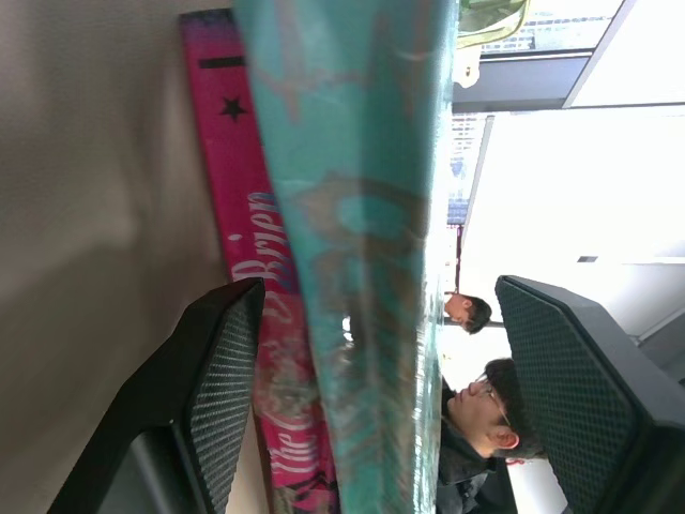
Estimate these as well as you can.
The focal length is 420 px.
Depth estimate for the spot at pixel (139,122), please.
A. 13.5 cm B. 8.1 cm
B. 8.1 cm
What's the length of the vector from the spot at pixel (303,451) to the spot at pixel (558,401)?
A. 8.5 cm B. 14.9 cm C. 4.8 cm
A. 8.5 cm
Please tell me the depth of the spot at pixel (142,127) as seen from the camera.
A. 2.0 cm B. 8.2 cm C. 1.0 cm D. 4.0 cm
B. 8.2 cm
How far does the spot at pixel (558,401) lie from the point of view of this shot?
A. 7.6 cm B. 5.4 cm
A. 7.6 cm
Report the depth value at the spot at pixel (185,172).
A. 15.0 cm B. 9.6 cm C. 23.4 cm D. 6.1 cm
B. 9.6 cm
distance the spot at pixel (142,127) and the spot at pixel (140,177)
1.0 cm
Please report the distance between the lens and the spot at pixel (151,256).
A. 8.6 cm B. 4.8 cm
A. 8.6 cm
